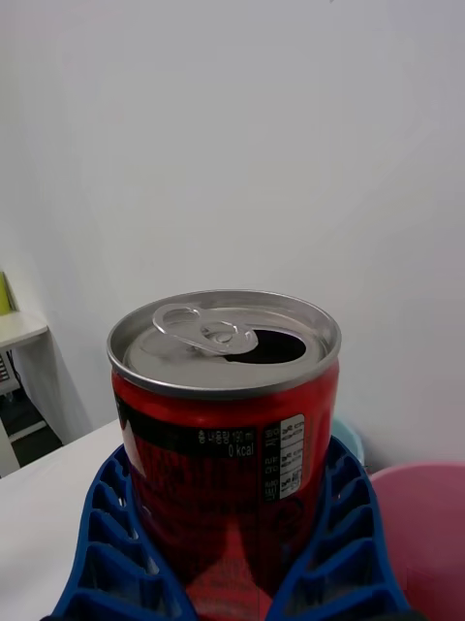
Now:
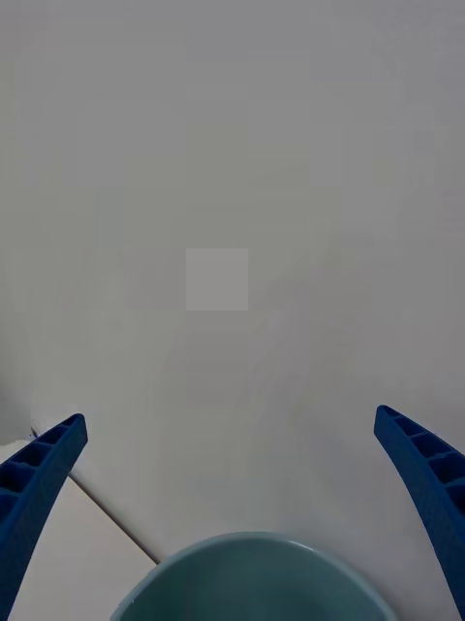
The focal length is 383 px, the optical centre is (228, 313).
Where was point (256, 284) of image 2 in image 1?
[268, 262]
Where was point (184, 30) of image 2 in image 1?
[221, 141]
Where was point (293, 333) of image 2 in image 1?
[288, 285]
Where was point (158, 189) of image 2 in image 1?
[214, 219]
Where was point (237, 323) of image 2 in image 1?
[262, 286]
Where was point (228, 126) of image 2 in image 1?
[245, 184]
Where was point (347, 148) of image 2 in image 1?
[296, 190]
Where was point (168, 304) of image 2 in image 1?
[225, 284]
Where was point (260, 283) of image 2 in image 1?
[269, 262]
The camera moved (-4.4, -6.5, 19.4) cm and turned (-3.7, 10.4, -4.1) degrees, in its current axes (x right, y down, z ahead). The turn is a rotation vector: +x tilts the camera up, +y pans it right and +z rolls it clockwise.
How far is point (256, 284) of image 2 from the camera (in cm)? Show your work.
Same point in image 1: (268, 262)
Lens distortion: small
Without the rotation = (268, 262) rotated by (3.7, -10.4, 4.1) degrees = (203, 237)
Parallax in x = 203 - 256 = -53 px
Pixels from centre = 203 - 228 = -25 px
Depth = (focal length * move right - pixels from centre * move ahead) / parallax = (383 * (-4.4) - (-25) * 19.4) / (-53) = (-1685.2 - (-485)) / (-53) = -1200.2 / (-53) = 22.6 cm
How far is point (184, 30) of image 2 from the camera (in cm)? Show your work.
Same point in image 1: (221, 141)
Lens distortion: too large to triangulate
Depth ≈ 20.3 cm
